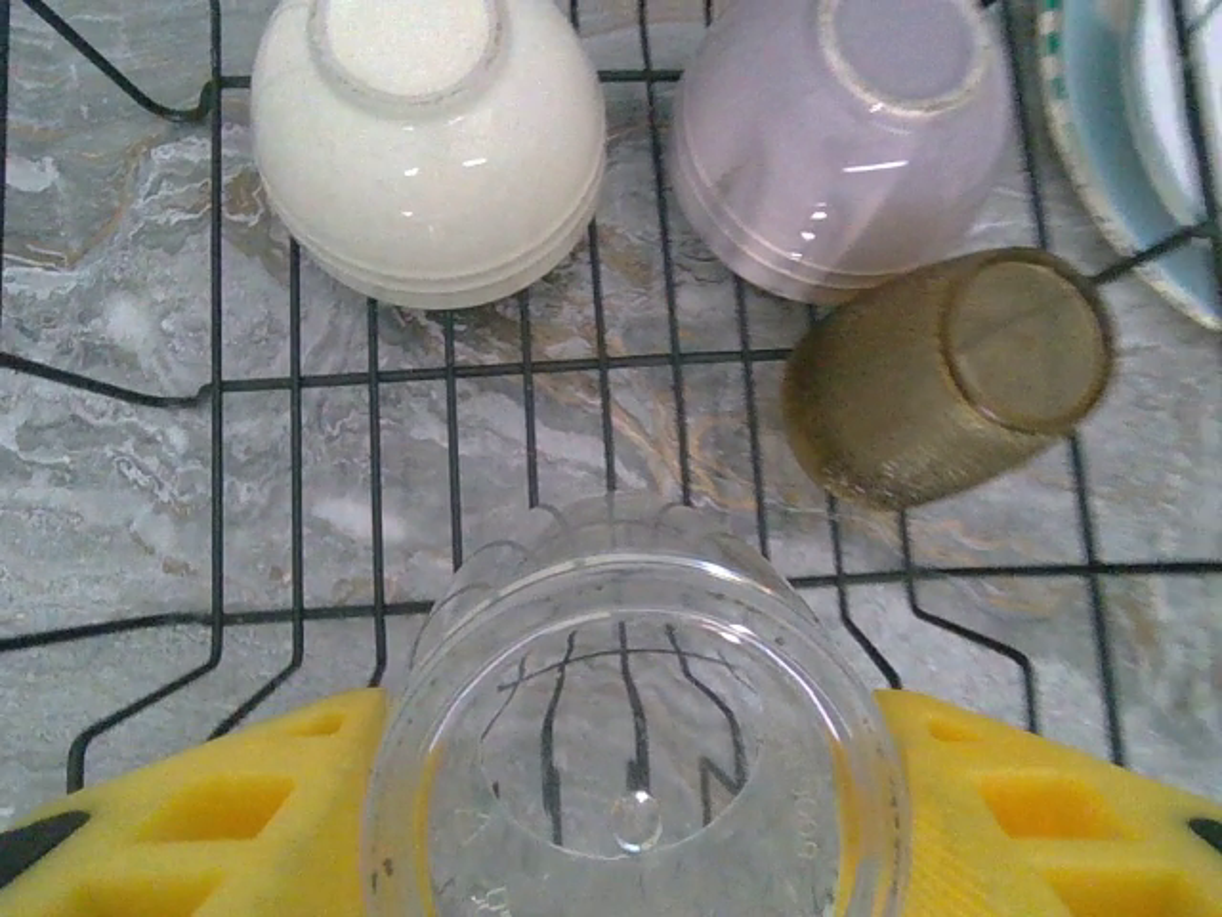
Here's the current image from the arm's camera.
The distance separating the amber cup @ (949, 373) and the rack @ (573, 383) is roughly five inches.
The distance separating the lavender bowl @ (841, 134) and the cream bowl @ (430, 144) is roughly four inches.
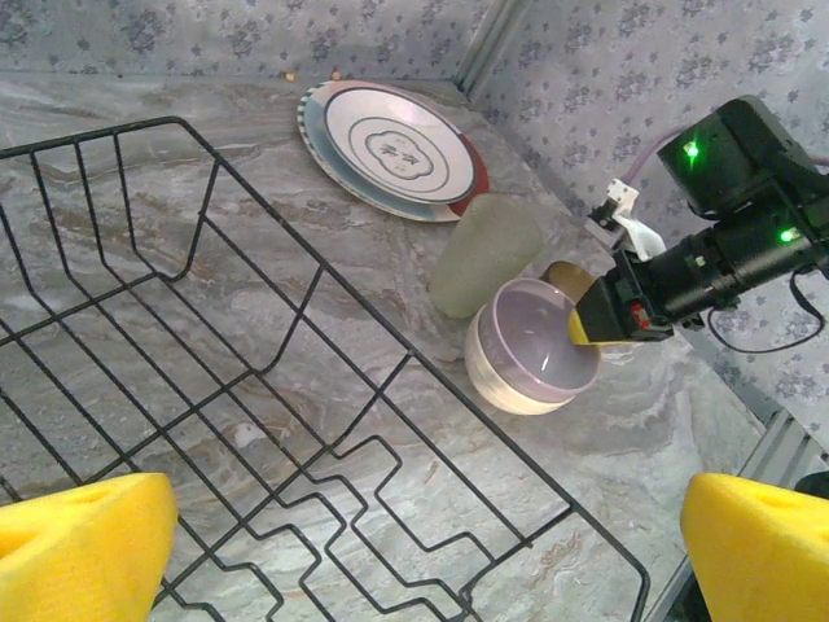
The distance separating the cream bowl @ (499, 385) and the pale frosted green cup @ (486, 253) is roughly five inches.
